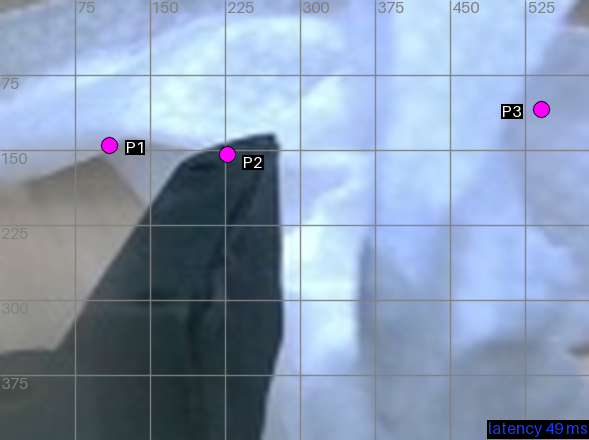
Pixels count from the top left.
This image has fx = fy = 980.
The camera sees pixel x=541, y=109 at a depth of 0.10 m.
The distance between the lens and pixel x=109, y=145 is 0.15 m.
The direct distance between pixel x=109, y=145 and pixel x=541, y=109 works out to 0.07 m.
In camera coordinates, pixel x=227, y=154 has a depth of 0.09 m.
